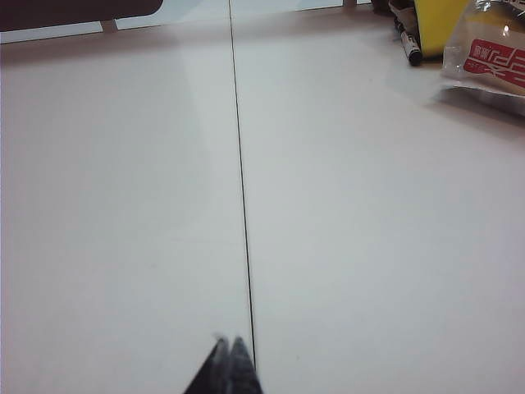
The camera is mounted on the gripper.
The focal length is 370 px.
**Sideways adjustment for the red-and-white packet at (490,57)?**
Right 20.2 centimetres

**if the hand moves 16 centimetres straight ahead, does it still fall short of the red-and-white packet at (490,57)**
Yes

